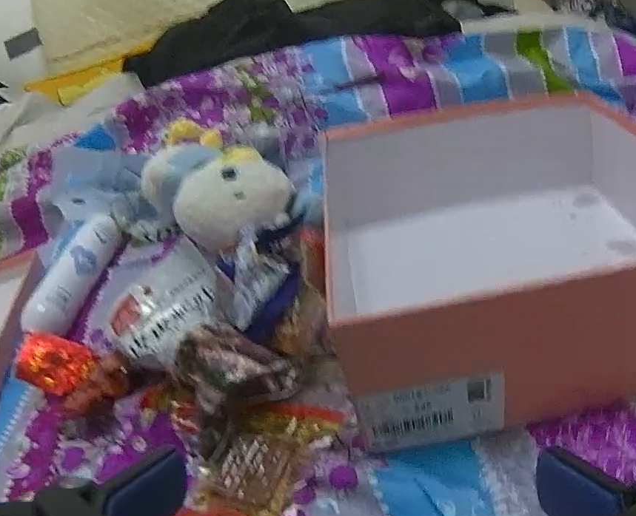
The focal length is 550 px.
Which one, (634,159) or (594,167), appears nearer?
(634,159)

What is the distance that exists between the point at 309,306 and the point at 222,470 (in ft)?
0.442

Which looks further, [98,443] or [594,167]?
[594,167]

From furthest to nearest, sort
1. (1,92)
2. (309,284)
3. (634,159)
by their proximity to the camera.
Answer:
1. (1,92)
2. (634,159)
3. (309,284)

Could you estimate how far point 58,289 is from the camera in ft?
1.888

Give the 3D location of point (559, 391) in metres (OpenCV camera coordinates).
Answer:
(0.156, 0.084, 0.325)

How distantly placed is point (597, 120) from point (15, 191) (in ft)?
2.939

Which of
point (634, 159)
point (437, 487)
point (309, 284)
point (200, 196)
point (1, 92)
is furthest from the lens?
point (1, 92)

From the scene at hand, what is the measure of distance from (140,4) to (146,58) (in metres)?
0.938

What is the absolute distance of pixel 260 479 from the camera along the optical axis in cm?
34.2

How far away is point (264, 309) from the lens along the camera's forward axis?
43.4 cm

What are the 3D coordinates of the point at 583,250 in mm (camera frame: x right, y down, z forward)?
(262, -13, 503)

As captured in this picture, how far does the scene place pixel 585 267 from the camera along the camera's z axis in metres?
0.478

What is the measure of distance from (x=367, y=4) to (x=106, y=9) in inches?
49.40

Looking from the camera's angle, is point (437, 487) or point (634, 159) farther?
point (634, 159)

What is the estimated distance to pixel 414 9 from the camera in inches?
41.22

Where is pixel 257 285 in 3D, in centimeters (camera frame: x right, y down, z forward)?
(-4.8, 2.2, 43.7)

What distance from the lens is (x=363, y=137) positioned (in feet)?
1.917

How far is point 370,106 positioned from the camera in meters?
0.819

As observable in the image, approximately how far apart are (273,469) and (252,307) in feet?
0.456

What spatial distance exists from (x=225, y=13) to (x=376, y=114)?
1.875 feet

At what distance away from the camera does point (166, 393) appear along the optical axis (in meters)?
0.433

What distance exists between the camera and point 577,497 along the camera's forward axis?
0.092 metres
